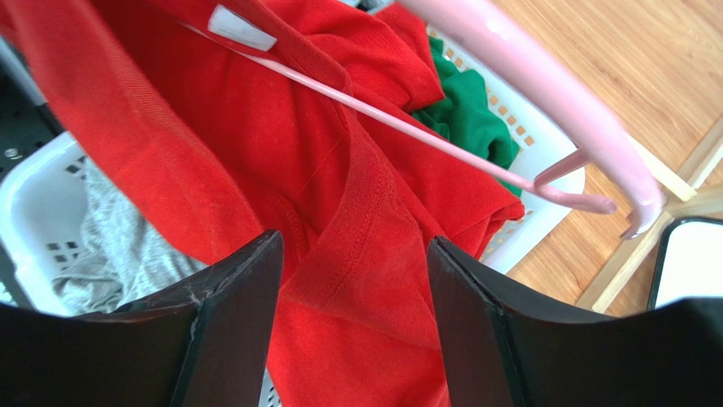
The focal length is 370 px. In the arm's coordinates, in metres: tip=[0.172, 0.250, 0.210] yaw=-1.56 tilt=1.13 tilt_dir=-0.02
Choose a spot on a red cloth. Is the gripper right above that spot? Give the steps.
Red cloth: pixel (237, 156)
Spot straight below the gripper: (354, 248)
Offset right in the picture ≈ -0.061 m
Offset up in the picture ≈ 0.052 m
Picture right, in the arm's axes = (cos(yaw), sin(yaw)) = (cos(-1.56), sin(-1.56)) = (0.011, -1.000)
Picture up, in the arm's axes = (-sin(yaw), cos(yaw)) = (1.000, 0.011)
Move = offset right * picture right + offset up * picture up = -0.061 * (0.011, -1.000) + 0.052 * (1.000, 0.011) = (0.051, 0.062) m
Goal = tip + move = (0.172, 0.250) + (0.051, 0.062) = (0.223, 0.312) m
Length of the move = sqrt(0.051^2 + 0.062^2) = 0.080 m
Lined up (within 0.02 m)? 0.080 >= 0.02, so no
